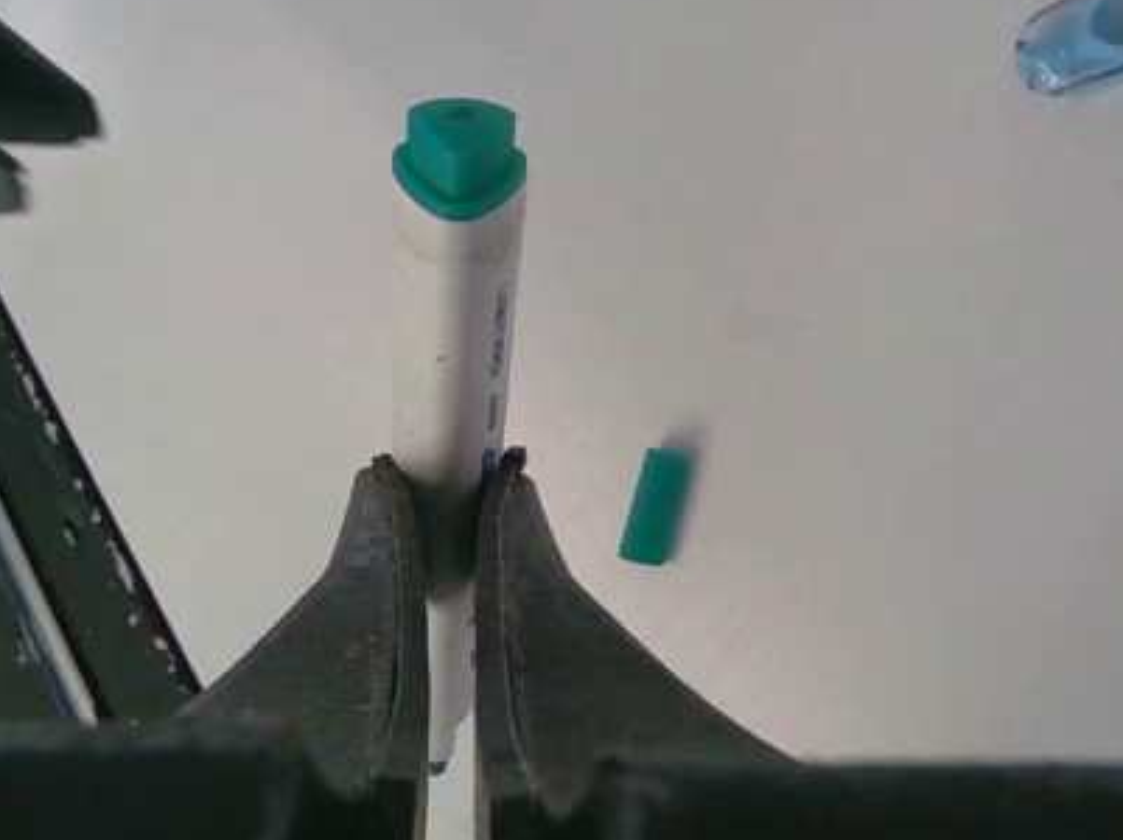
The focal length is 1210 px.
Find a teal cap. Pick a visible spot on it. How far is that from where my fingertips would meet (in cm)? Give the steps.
Where the fingertips would meet: pixel (456, 495), depth ≈ 14.9 cm
Teal cap: pixel (455, 161), depth ≈ 10.9 cm
Ahead = object depth - fingertip depth = 10.9 - 14.9 = -4.0 cm
Right of the fingertips ≈ 0.0 cm
Down from the fingertips ≈ -3.5 cm
Total distance = √(ahead² + right² + down²) = √((-4.0)² + 0.0² + (-3.5)²) = 5.3 cm
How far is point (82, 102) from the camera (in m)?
0.31
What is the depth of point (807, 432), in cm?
30.5
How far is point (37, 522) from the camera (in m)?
0.50
